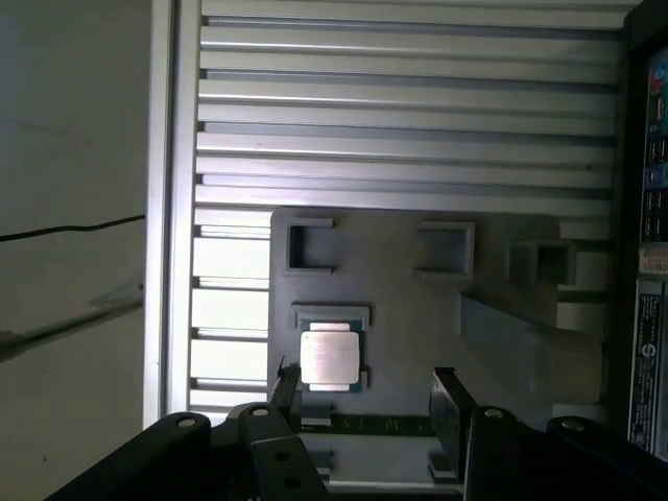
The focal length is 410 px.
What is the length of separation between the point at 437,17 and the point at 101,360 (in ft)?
4.01

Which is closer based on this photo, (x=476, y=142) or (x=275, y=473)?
(x=275, y=473)

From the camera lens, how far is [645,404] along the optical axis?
29.4 cm

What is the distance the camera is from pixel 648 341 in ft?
0.96

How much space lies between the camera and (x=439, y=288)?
1.013 feet

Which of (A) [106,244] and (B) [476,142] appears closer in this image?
(B) [476,142]

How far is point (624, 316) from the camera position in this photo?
0.983 feet

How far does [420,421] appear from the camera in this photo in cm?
30.9

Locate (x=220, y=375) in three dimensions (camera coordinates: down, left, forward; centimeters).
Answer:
(9.3, 8.9, 32.0)

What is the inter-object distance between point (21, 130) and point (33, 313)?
51.7cm

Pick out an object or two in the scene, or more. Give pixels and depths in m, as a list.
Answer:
- tray [406,324]: 0.310 m

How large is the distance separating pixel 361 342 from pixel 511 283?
121mm

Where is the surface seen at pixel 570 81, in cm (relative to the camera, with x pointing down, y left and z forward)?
(-13.1, -17.8, 30.8)

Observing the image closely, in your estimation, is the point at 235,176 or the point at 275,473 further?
the point at 235,176

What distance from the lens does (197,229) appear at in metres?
0.32

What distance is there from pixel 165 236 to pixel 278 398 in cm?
23.1

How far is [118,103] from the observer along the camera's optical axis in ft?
3.73

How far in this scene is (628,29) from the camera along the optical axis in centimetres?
29.1
